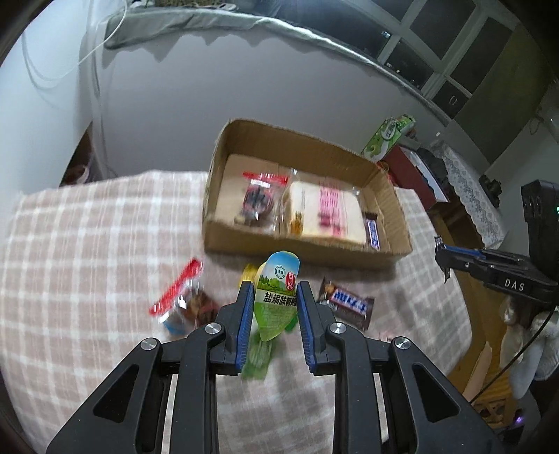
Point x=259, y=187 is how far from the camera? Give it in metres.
Approximately 0.24 metres
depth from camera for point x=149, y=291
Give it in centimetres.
Approximately 18 centimetres
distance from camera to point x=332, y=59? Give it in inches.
Approximately 19 inches
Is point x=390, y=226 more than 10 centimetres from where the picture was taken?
Yes
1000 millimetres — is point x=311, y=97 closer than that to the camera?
Yes
